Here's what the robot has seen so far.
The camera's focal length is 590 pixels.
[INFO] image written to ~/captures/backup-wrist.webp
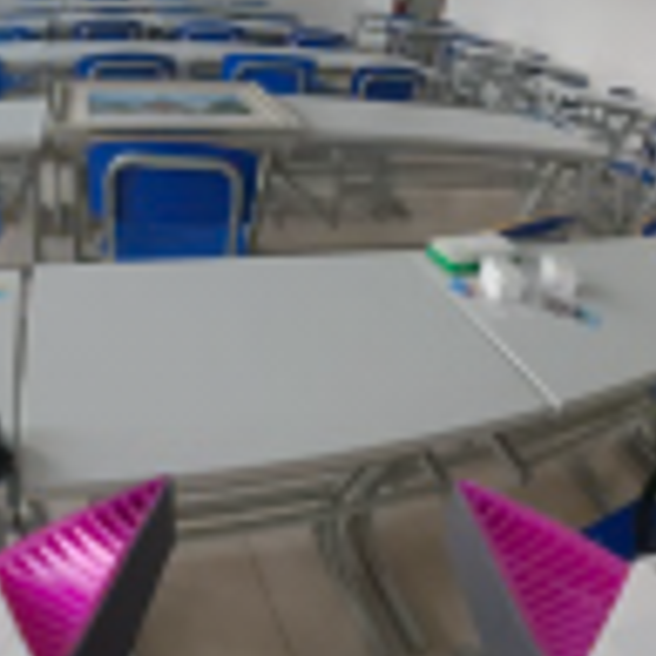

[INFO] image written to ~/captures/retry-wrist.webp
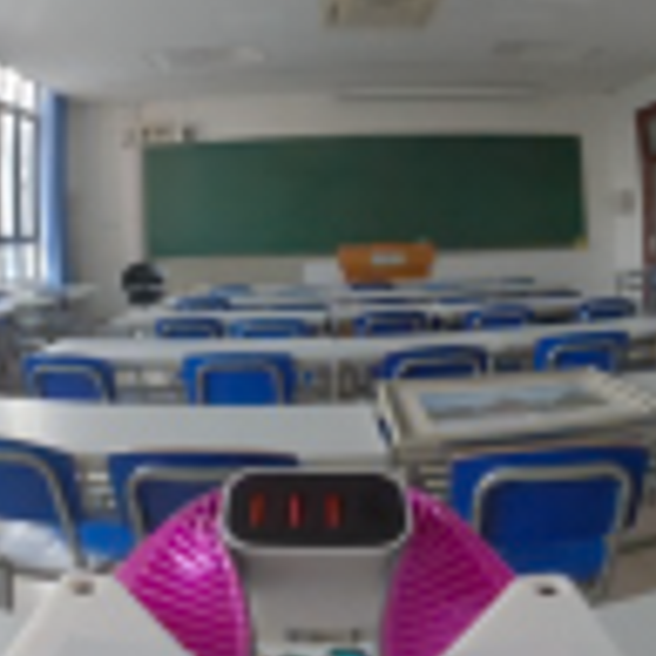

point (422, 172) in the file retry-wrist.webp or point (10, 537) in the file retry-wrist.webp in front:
point (10, 537) in the file retry-wrist.webp
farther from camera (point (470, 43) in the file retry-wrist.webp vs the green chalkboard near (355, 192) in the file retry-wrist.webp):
the green chalkboard near (355, 192) in the file retry-wrist.webp
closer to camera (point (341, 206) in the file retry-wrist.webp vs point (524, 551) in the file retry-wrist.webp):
point (524, 551) in the file retry-wrist.webp
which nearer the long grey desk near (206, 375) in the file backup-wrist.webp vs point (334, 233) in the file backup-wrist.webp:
the long grey desk near (206, 375) in the file backup-wrist.webp
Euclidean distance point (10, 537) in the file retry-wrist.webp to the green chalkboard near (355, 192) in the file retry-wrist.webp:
624 centimeters
